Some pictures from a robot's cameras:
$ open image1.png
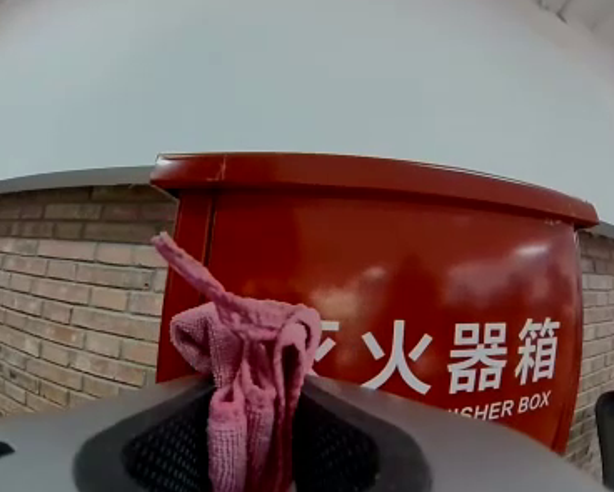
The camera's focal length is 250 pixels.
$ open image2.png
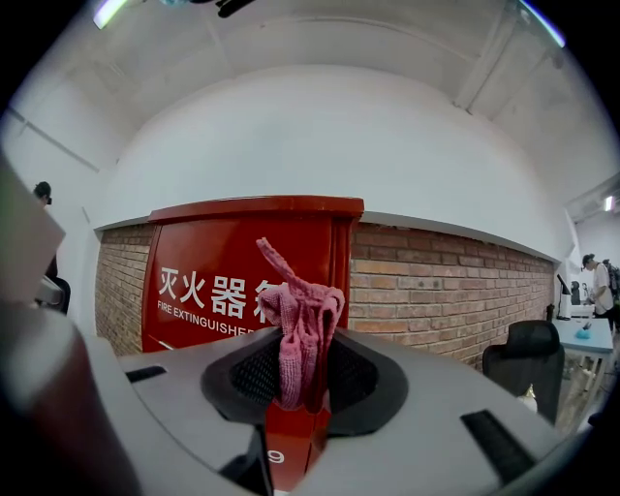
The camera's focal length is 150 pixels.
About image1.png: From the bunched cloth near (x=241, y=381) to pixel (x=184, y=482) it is 1.7 in.
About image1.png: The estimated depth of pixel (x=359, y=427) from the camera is 2.4 in.
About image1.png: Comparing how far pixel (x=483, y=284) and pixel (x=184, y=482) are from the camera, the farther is pixel (x=483, y=284).
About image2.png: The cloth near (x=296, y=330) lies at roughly 3.3 in from the camera.
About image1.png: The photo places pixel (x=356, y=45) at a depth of 22.1 in.
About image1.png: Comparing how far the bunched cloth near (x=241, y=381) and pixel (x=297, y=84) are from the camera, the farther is pixel (x=297, y=84).
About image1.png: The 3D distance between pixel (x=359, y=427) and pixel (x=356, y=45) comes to 29.9 in.
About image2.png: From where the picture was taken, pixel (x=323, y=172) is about 19.8 in away.
